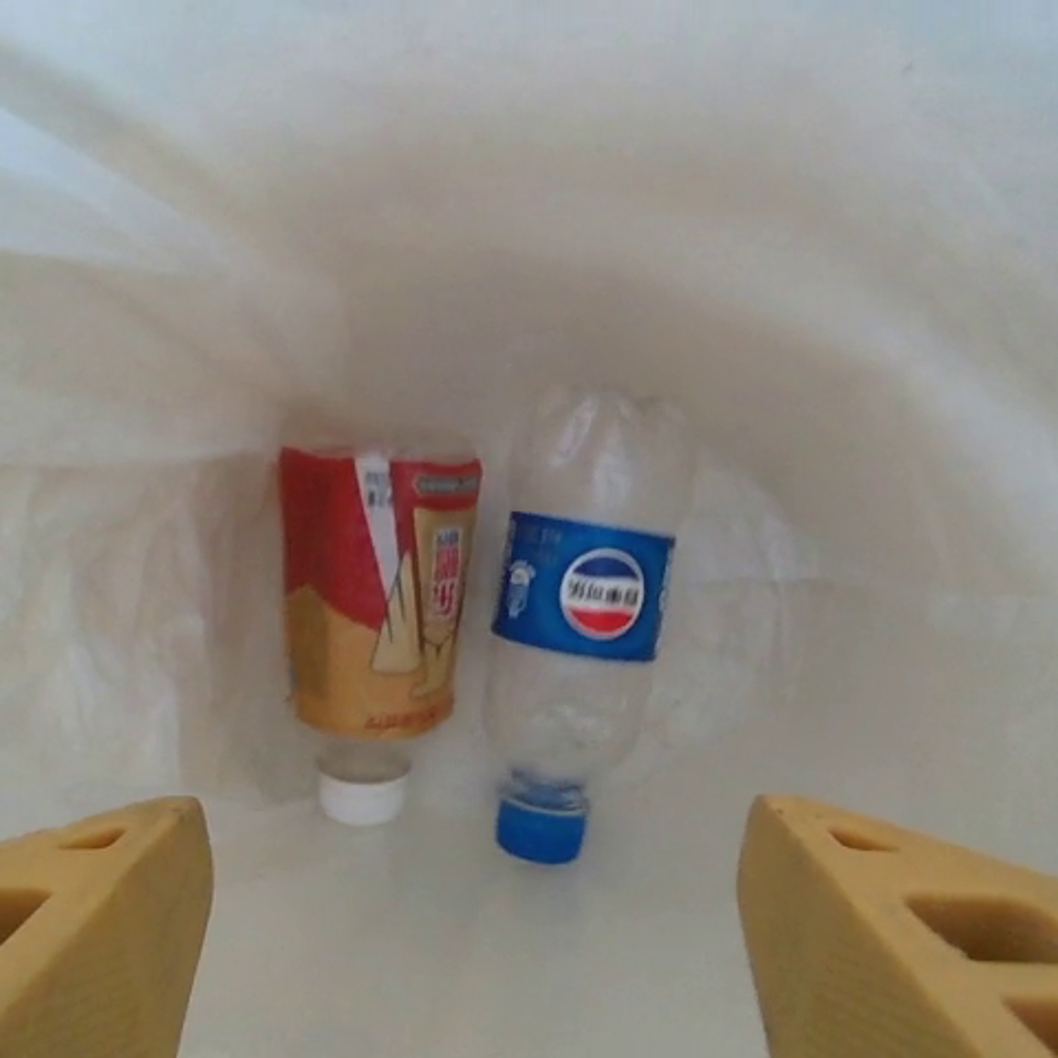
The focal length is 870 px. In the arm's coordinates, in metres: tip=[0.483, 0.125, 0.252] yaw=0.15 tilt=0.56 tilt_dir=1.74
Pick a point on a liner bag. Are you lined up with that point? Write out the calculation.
Liner bag: pixel (477, 265)
Going straight down, the gripper lands at: (489, 679)
Gap right in the image ≈ -0.003 m
Gap up in the image ≈ 0.116 m
Image right, in the arm's axes = (cos(yaw), sin(yaw)) = (cos(0.15), sin(0.15)) = (0.989, 0.149)
Image up, in the arm's axes = (-sin(yaw), cos(yaw)) = (-0.149, 0.989)
Move = gap right * image right + gap up * image up = -0.003 * (0.989, 0.149) + 0.116 * (-0.149, 0.989) = (-0.020, 0.114) m
Target = tip + move = (0.483, 0.125) + (-0.020, 0.114) = (0.463, 0.239) m
Length of the move = sqrt((-0.020)^2 + 0.114^2) = 0.116 m
Lined up (within 0.02 m)? 0.116 >= 0.02, so no
